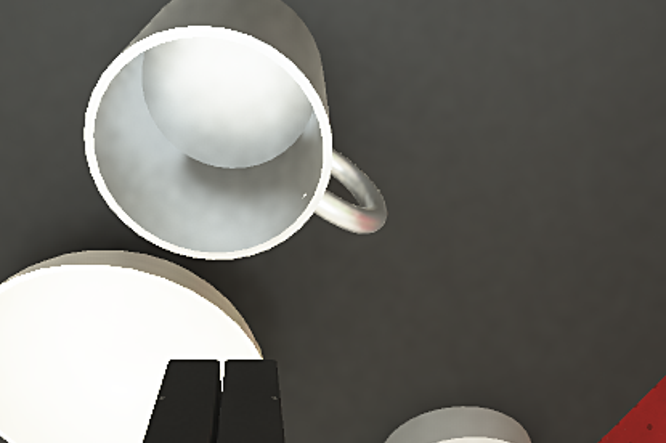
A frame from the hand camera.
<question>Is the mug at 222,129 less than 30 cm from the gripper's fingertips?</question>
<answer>yes</answer>
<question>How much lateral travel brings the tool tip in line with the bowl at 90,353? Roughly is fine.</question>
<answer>left by 10 cm</answer>
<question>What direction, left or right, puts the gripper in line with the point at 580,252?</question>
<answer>right</answer>
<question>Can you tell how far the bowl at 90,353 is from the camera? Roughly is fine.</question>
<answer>~35 cm</answer>
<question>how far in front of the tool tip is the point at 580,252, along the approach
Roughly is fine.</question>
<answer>~17 cm</answer>
